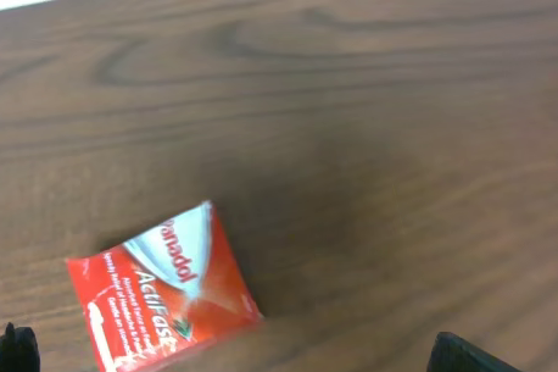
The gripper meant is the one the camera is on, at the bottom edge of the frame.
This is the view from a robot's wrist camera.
How far must the jaws travel forward to reach the level of the red packet?
A) 3.6 in
B) 1.7 in
A) 3.6 in
which way to nudge the arm for the red packet, left or right
A) right
B) left
B) left
